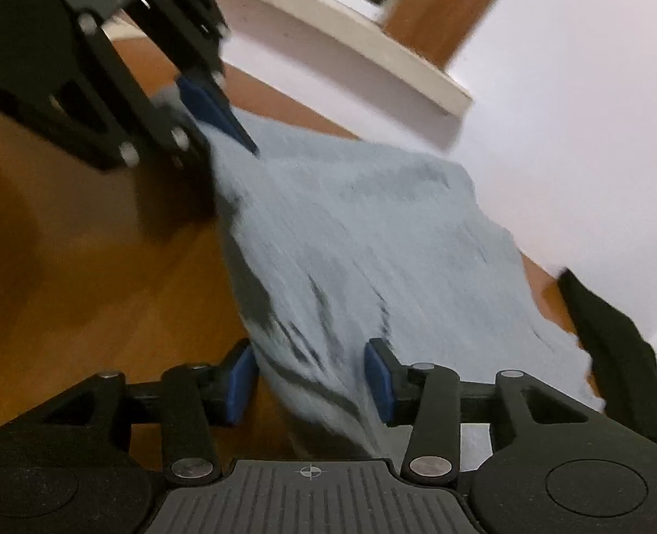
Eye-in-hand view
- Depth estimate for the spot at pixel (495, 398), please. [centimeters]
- 8.5 cm.
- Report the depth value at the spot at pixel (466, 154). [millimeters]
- 433 mm.
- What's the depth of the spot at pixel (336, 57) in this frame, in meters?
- 0.397 m.
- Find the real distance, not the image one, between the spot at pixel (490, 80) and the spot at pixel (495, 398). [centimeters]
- 39.7 cm.
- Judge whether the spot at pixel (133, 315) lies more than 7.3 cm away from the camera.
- Yes.
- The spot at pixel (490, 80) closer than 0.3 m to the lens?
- No.
